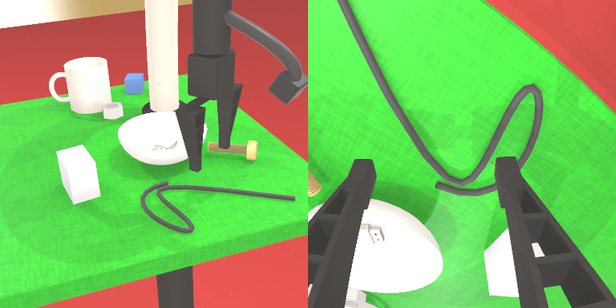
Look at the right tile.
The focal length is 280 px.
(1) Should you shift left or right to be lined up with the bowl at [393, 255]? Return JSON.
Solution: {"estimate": "left"}
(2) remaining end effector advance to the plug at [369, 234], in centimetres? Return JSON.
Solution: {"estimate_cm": 5.1}
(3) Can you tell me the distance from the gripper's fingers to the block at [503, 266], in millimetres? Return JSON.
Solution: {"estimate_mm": 179}
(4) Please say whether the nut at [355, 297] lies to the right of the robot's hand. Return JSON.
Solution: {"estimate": false}
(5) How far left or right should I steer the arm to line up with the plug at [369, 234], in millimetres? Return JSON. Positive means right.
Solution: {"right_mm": -74}
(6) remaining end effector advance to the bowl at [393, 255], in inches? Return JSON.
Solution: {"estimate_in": 2.2}
